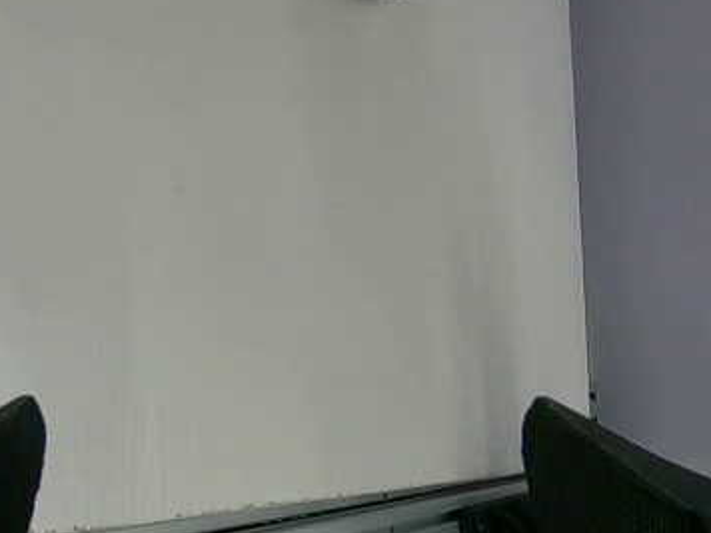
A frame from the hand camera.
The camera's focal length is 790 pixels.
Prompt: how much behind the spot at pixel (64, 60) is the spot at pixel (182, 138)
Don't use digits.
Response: Fifty-five millimetres

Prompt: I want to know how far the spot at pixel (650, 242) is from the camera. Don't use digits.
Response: Nine hundred fifty millimetres

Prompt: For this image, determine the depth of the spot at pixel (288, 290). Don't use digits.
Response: Four hundred seventy millimetres

